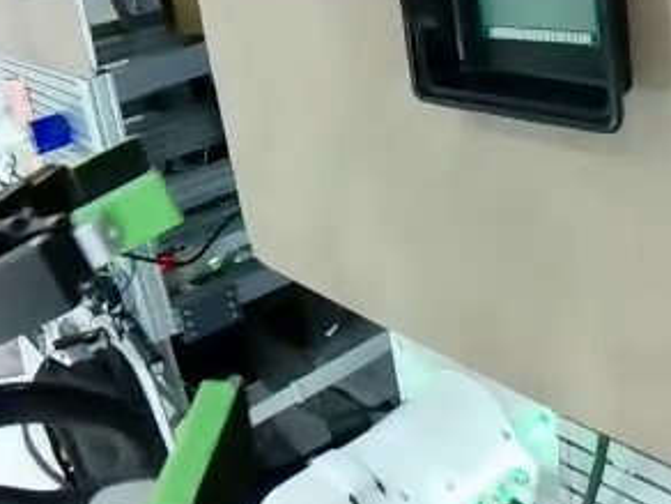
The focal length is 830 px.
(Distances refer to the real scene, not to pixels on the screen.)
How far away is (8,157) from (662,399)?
2.207 meters

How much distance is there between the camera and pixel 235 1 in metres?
0.633

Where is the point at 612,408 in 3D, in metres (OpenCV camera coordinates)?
(0.157, 0.092, 0.449)

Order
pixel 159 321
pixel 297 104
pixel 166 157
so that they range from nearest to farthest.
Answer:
1. pixel 297 104
2. pixel 159 321
3. pixel 166 157

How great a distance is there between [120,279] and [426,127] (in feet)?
4.555

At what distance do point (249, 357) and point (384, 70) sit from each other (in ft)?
6.157

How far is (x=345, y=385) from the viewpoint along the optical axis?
2715mm

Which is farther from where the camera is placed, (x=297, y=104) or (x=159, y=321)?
(x=159, y=321)

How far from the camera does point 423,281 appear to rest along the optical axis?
22.11 inches

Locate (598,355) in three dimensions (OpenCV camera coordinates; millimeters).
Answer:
(146, 60, 443)

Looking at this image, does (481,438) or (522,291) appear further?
(481,438)

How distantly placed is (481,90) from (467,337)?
0.641 ft

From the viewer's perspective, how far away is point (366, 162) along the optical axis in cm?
56.2

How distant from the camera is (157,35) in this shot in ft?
6.480

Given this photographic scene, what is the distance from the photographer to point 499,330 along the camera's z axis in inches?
20.11

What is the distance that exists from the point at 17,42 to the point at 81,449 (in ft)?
3.244

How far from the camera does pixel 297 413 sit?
2.595 meters

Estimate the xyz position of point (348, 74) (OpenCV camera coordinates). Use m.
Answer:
(0.007, -0.118, 0.542)

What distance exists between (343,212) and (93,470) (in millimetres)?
1445

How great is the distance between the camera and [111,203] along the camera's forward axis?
305 mm

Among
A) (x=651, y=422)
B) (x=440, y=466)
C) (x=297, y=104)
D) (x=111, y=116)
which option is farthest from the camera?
(x=111, y=116)

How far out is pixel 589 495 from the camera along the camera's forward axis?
2.132 feet

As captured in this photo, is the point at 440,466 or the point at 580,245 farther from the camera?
the point at 440,466
